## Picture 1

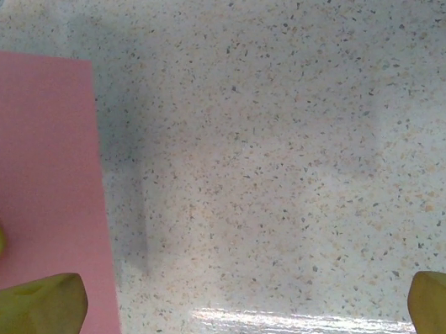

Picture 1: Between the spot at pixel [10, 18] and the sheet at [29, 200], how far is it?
13 inches
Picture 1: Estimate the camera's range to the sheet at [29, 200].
6 inches
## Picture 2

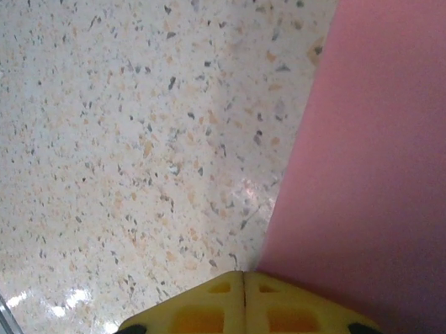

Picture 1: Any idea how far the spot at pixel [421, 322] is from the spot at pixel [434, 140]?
6 inches
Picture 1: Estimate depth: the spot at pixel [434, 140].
7 inches
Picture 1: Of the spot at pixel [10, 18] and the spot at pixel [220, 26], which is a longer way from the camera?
the spot at pixel [10, 18]
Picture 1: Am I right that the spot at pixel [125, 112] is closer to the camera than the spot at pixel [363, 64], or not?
no
